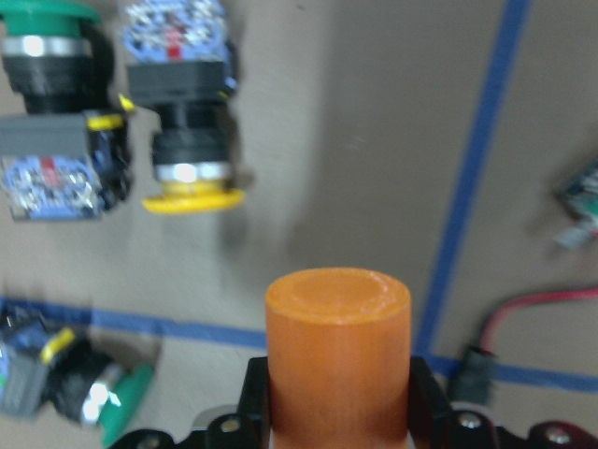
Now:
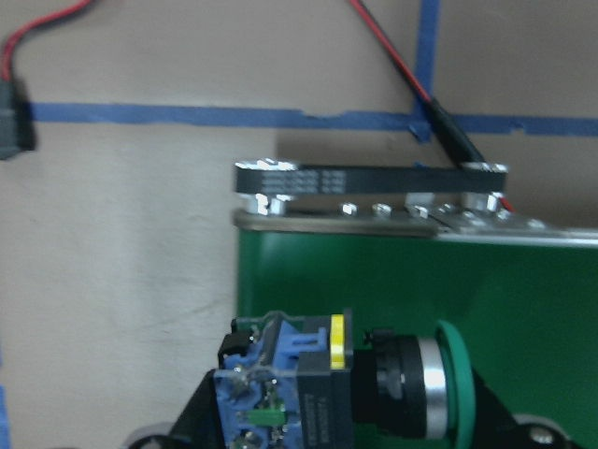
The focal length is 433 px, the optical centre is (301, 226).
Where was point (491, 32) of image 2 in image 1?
out of view
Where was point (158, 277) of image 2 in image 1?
out of view
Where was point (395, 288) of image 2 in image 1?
out of view
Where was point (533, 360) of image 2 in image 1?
out of view
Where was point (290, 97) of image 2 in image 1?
out of view
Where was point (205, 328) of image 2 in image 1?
out of view
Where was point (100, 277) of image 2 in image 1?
out of view
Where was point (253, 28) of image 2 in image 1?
out of view
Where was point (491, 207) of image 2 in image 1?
out of view
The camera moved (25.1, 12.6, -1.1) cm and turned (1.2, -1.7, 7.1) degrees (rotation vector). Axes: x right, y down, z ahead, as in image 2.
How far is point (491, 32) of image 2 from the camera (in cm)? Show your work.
Match in image 1: out of view, so can't triangulate
Estimated depth ~ 22.3 cm
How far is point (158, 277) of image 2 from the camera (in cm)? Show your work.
Match in image 1: out of view, so can't triangulate
Estimated depth ~ 24.7 cm
